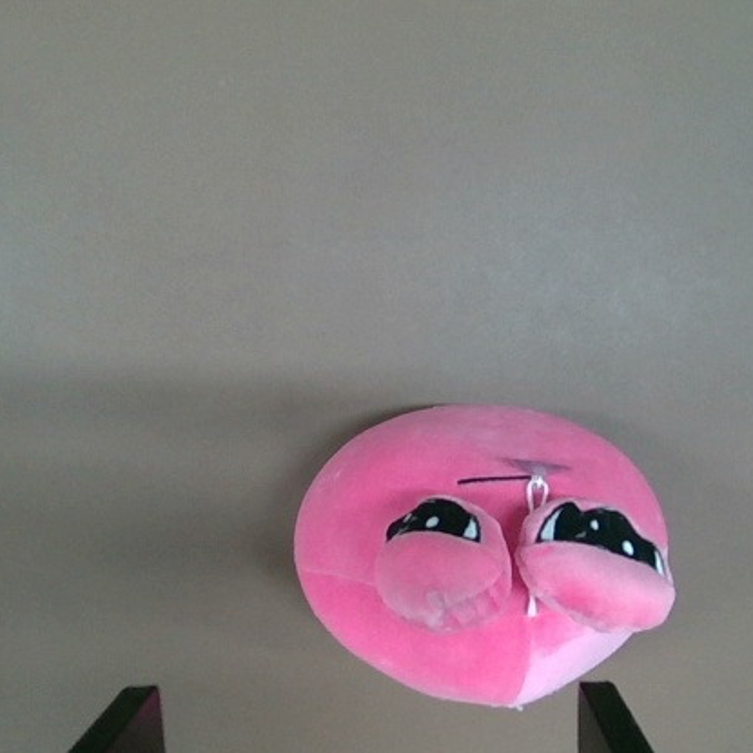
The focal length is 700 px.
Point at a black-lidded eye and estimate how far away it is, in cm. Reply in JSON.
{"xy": [440, 516], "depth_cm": 26.1}
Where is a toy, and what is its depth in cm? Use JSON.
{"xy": [479, 548], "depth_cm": 24.4}
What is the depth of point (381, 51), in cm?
38.7
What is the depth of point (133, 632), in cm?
44.1
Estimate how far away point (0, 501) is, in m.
0.43
